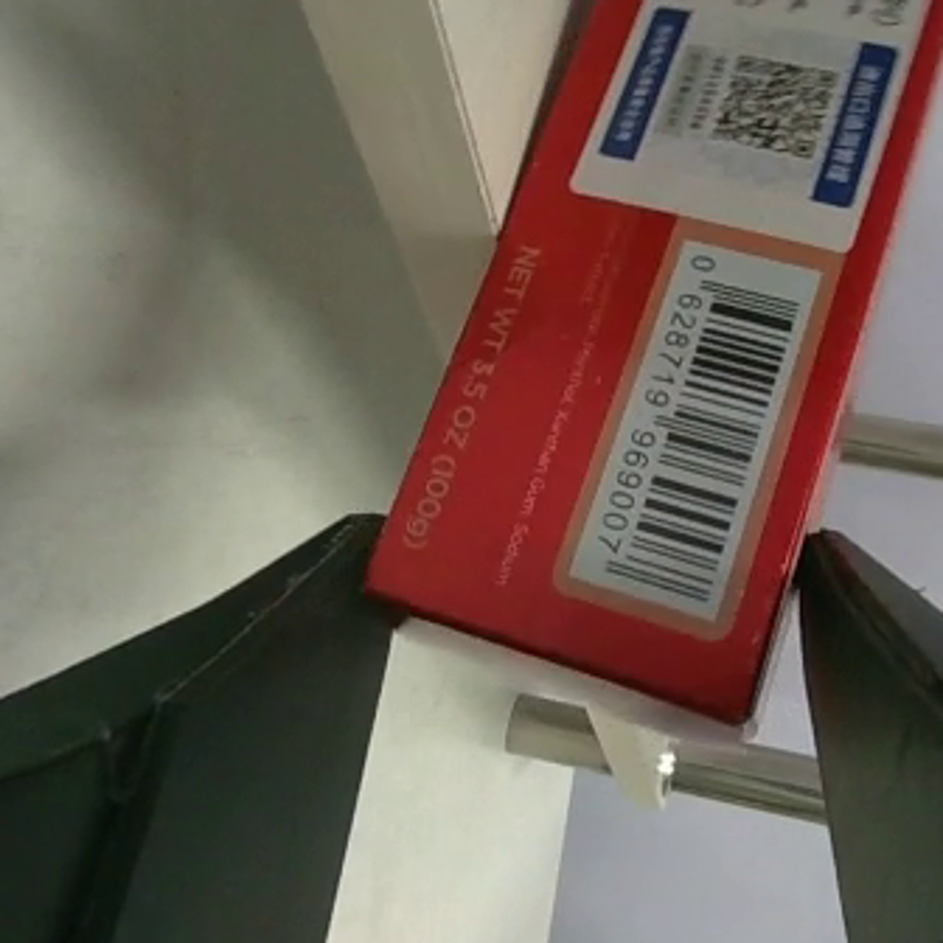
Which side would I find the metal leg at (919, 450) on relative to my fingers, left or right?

Right

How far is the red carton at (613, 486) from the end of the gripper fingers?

2.9 cm

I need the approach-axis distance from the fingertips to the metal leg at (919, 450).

22.0 cm

